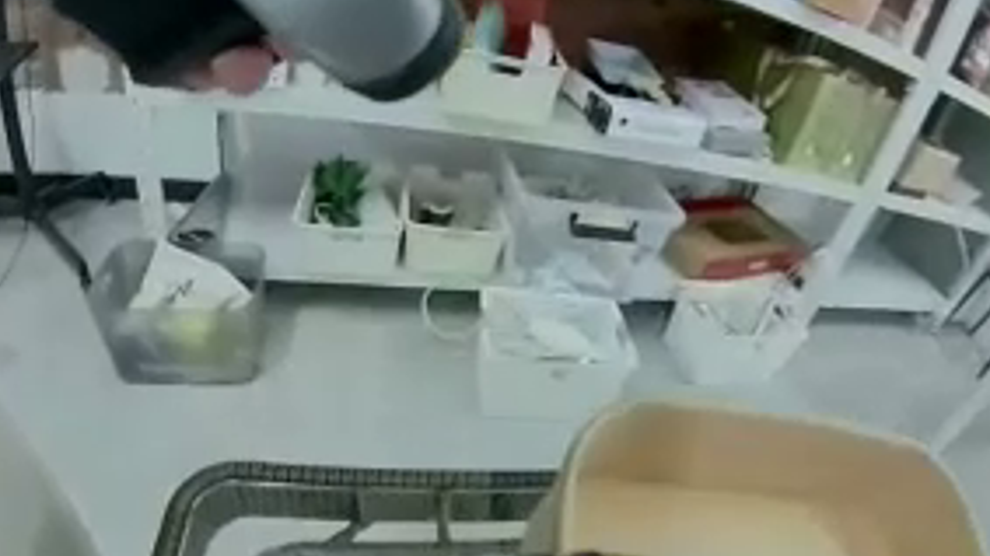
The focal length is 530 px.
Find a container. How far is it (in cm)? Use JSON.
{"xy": [519, 386], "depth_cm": 119.0}
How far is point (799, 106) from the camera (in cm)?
133.8
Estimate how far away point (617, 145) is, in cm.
118.6
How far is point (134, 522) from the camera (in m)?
0.816
